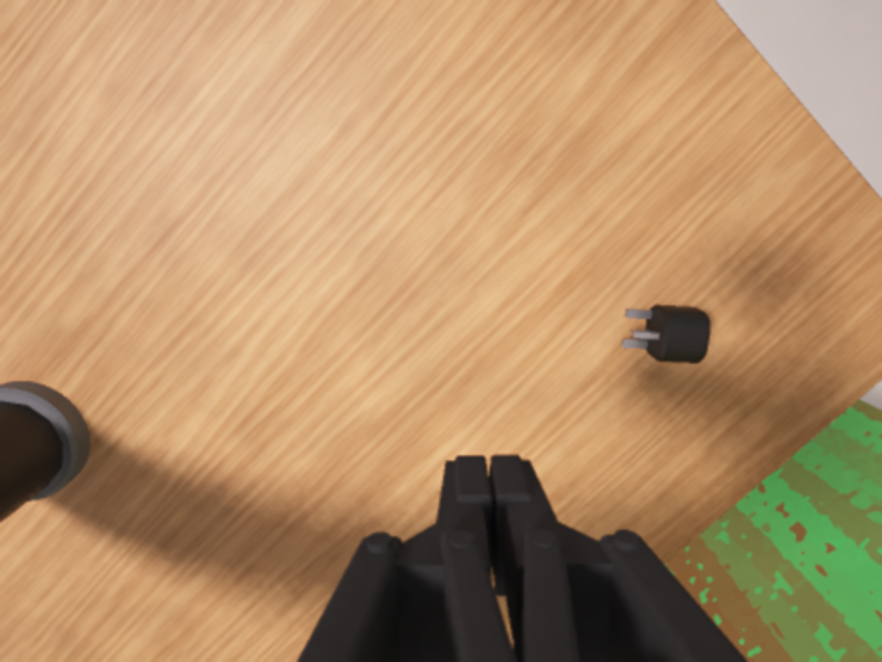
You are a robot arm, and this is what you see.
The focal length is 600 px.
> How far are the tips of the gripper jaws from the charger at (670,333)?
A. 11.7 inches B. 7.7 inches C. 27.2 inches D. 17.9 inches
A
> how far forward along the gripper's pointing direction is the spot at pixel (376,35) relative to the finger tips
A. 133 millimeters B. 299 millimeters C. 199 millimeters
B
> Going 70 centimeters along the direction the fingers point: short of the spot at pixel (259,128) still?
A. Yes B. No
B
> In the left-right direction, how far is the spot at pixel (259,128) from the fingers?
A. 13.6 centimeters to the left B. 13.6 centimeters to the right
A
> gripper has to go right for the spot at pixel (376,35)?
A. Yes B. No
B
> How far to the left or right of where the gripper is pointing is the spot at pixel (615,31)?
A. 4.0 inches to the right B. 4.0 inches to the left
A
